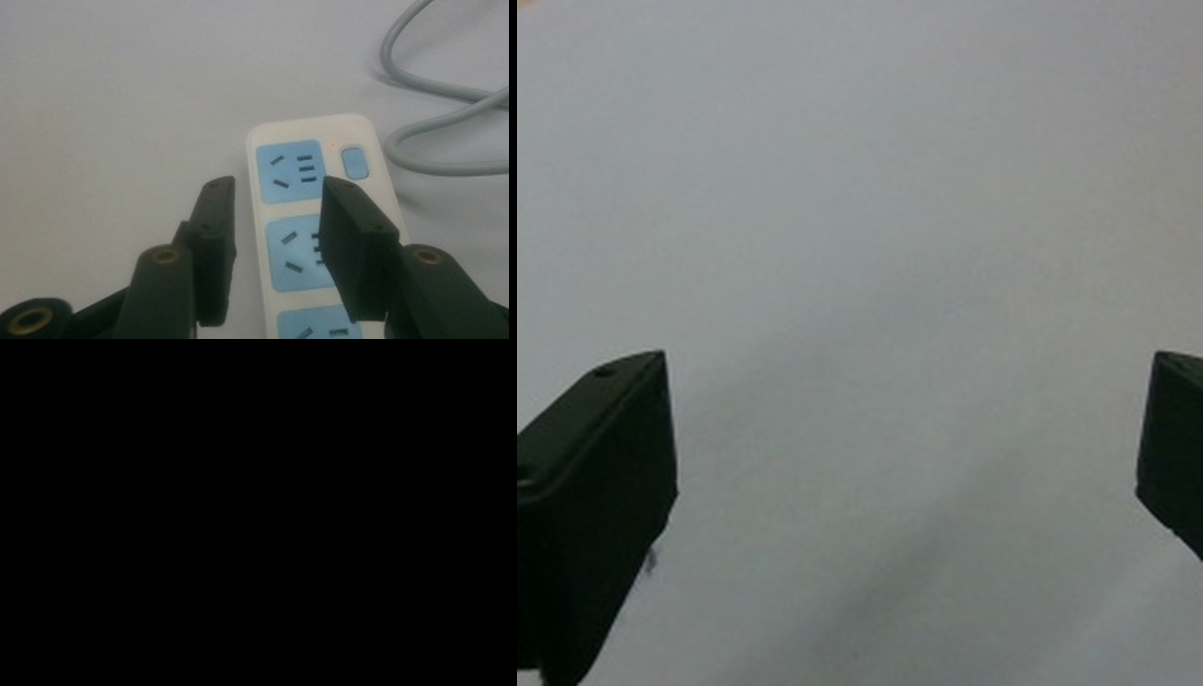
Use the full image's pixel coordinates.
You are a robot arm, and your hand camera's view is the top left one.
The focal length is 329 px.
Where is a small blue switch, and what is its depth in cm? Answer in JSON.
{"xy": [355, 161], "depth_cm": 16.8}
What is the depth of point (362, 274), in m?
0.074
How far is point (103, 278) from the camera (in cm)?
18.1
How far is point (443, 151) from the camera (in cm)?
19.9
